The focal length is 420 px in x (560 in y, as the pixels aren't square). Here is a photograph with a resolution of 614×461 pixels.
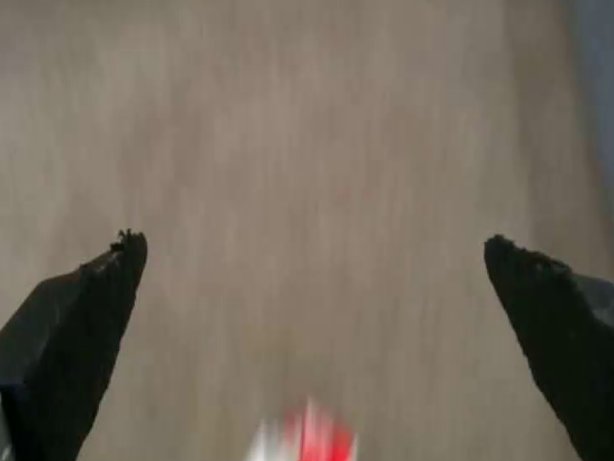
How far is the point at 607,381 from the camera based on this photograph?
0.267 ft

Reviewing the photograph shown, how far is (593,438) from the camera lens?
0.279 feet

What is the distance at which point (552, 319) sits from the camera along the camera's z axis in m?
0.096

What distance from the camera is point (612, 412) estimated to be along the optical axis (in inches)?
3.17

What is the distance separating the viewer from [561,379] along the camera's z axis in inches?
3.68

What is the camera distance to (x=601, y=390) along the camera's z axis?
83 millimetres
